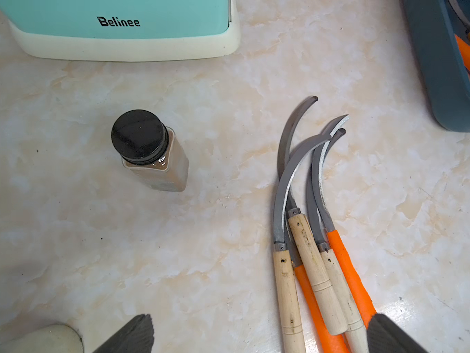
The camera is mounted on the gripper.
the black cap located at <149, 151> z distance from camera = 189 millimeters.
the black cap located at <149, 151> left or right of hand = Left.
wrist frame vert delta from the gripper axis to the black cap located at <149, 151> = Up by 35 millimeters.
